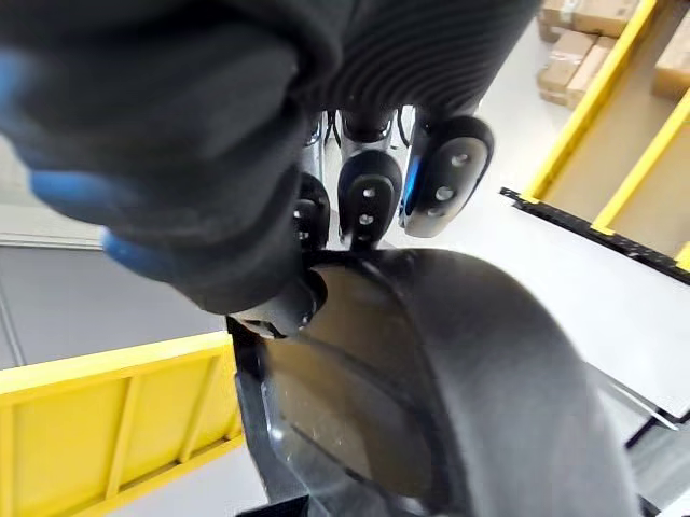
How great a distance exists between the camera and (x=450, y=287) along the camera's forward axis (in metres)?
0.09

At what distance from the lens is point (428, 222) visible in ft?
0.34

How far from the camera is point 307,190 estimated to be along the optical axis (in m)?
0.10

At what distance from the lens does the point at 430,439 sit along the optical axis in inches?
2.72

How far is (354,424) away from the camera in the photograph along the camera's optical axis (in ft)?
0.29

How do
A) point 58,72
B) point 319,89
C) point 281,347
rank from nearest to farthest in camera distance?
1. point 58,72
2. point 319,89
3. point 281,347

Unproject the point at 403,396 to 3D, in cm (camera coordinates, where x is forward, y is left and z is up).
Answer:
(7.4, -1.5, -2.9)

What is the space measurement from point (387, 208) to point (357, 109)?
3.9 cm

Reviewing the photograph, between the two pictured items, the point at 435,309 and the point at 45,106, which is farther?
the point at 435,309

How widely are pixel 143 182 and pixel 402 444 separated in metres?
0.07

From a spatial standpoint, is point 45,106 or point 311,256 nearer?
point 45,106

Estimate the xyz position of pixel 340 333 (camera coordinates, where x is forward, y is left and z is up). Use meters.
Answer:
(0.093, -0.001, -0.018)

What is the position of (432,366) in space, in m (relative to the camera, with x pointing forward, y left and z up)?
(0.073, -0.022, -0.022)

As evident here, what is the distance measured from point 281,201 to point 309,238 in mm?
37

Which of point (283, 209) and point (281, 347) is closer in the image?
point (283, 209)

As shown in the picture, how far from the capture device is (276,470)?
0.517 feet

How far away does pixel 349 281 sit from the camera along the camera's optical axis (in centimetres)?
9.0

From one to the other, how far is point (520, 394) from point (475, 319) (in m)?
0.02

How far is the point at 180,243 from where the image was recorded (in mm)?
57

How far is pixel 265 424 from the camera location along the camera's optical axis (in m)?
0.16

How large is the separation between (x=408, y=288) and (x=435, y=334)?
0.01 m

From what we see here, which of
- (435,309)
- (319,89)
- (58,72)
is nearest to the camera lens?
(58,72)
